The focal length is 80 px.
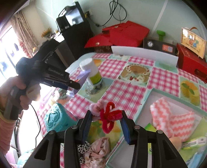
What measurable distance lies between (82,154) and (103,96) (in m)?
0.192

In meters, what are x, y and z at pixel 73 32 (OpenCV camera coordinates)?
(-0.284, -0.532, 0.527)

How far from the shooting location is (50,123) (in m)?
0.151

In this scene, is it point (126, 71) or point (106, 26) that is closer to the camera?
point (126, 71)

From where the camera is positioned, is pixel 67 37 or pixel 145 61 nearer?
pixel 145 61

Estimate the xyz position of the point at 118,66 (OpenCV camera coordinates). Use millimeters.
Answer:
(63, -109, 341)

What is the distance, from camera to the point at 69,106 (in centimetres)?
28.7

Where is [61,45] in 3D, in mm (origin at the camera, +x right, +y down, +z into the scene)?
(-499, -519, 692)

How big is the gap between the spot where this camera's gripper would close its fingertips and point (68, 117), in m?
0.105

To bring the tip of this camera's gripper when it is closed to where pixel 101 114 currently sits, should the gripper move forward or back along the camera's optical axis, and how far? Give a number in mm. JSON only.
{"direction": "back", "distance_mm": 22}

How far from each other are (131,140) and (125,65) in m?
0.322

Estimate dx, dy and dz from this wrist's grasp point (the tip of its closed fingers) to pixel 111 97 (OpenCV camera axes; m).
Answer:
(0.019, -0.017, 0.129)

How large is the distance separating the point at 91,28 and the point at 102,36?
32.4 centimetres

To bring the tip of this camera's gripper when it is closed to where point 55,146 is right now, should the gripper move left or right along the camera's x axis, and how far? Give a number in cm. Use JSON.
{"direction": "left", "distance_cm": 4.8}

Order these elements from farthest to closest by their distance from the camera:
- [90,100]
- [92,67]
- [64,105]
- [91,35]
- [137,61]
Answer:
[91,35], [137,61], [64,105], [90,100], [92,67]

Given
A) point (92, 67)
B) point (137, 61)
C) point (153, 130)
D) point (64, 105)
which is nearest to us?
point (153, 130)

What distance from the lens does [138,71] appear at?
29.0cm

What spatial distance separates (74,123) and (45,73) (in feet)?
0.482

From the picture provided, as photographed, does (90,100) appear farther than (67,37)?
No

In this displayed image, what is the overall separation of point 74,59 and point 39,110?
60.1 centimetres

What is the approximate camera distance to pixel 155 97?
0.659 feet

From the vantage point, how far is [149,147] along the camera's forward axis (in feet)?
0.377

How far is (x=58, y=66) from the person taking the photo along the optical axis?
25.72 inches

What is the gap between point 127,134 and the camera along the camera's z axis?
0.242ft

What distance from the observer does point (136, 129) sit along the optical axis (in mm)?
72

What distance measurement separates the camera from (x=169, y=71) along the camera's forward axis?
240mm

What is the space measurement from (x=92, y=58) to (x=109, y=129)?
0.451 metres
